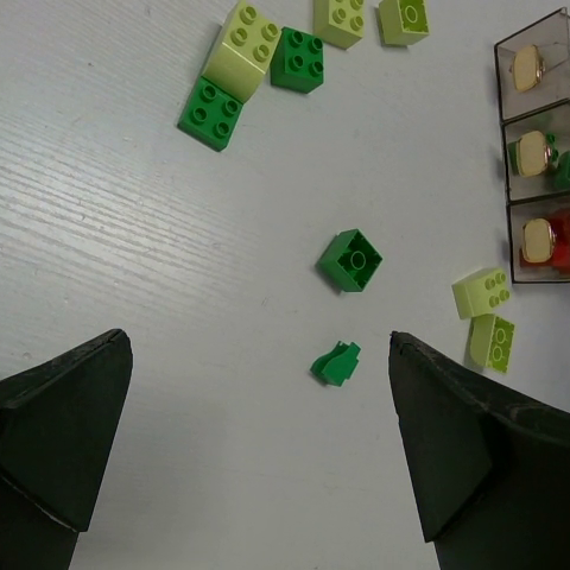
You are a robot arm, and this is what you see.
- Sideways bump of the green lego @ <350, 260> with the gripper: trailing edge is right or left, camera view?
A. left
B. right
- A
- If the green brick @ <210, 113> and the green lego @ <350, 260> swapped places, which one would move rightward in the picture, the green lego @ <350, 260> or the green brick @ <210, 113>?
A. the green brick
B. the green lego
- A
- If the photo were read like a map with north at the top, which of the green lego @ <350, 260> or the green brick @ <210, 113> would be further north?
A. the green lego
B. the green brick
- B
